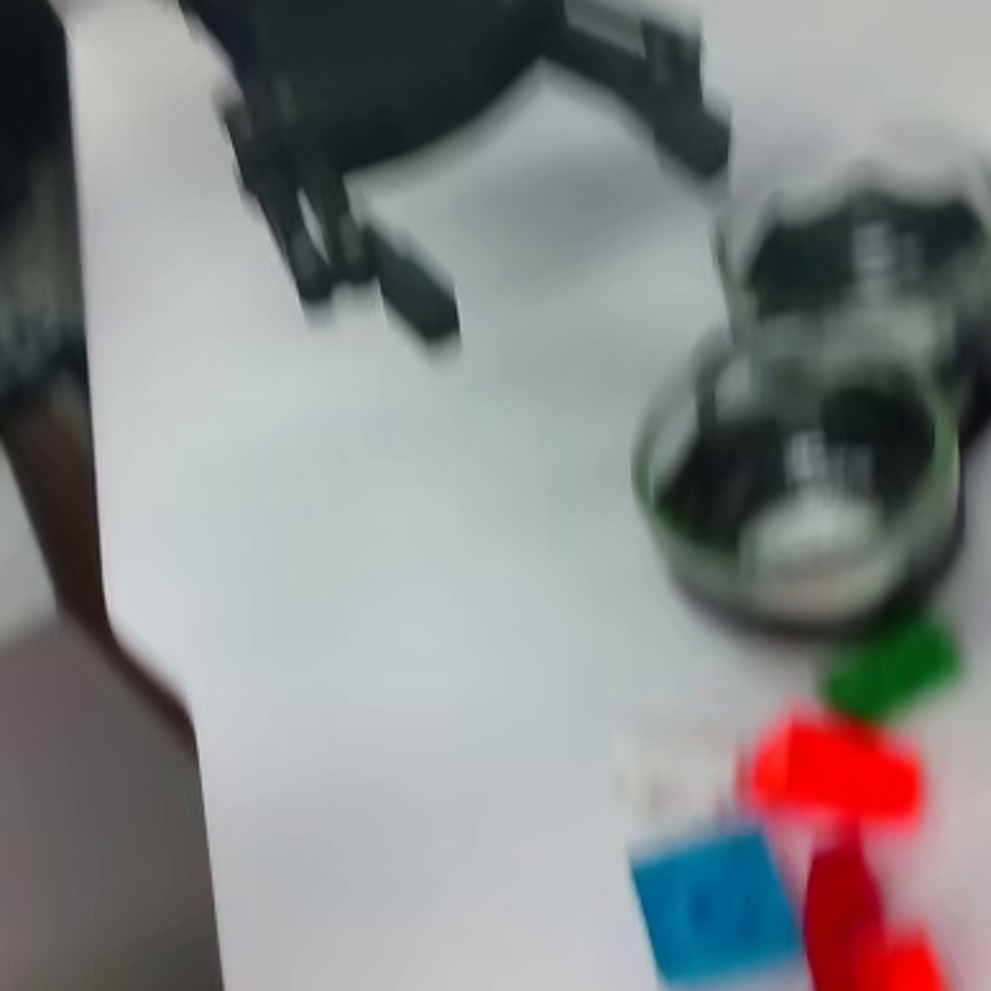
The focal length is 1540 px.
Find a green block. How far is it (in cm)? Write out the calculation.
Location: (913, 660)
Endpoints: (827, 706), (953, 643)
Span in the image = sqrt((953 - 827)^2 + (706 - 643)^2) = 141 px
Actual span ≈ 3.2 cm
Depth = focal length * actual span / span in the image = 1540 * 3.2 / 141 = 35.0 cm
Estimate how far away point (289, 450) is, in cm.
48.7
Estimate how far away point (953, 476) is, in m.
0.350
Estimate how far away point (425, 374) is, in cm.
48.9
